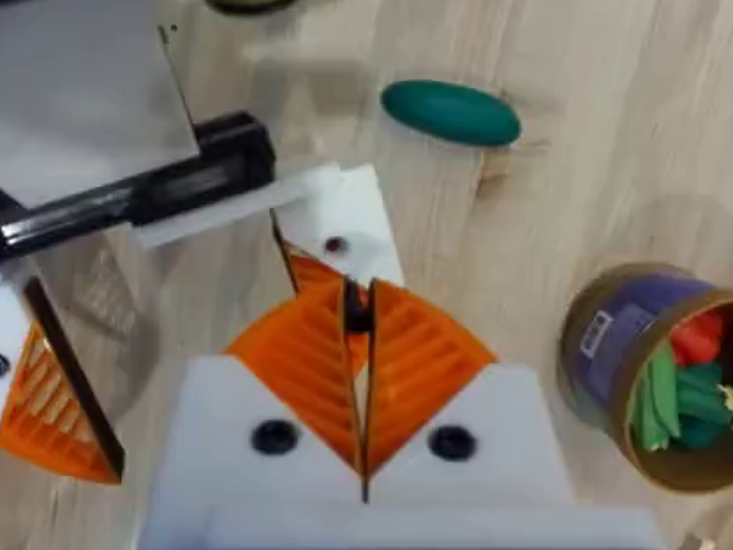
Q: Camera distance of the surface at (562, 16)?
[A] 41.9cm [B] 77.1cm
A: [A]
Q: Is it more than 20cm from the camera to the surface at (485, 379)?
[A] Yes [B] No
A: [B]
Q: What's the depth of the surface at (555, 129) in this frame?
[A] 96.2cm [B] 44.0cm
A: [B]
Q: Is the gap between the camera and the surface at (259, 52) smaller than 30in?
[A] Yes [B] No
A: [A]
